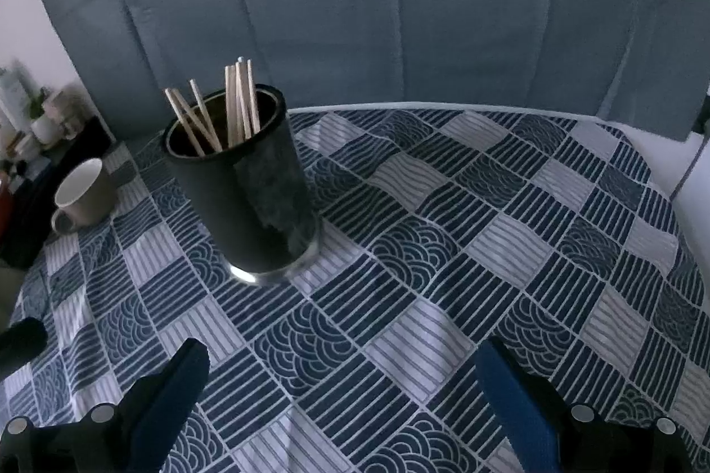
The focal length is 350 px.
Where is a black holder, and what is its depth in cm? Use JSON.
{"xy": [249, 195], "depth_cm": 26.0}
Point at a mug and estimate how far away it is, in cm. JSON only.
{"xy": [86, 195], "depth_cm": 40.0}
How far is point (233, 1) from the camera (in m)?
0.375
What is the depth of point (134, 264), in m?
0.391
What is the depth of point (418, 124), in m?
0.476
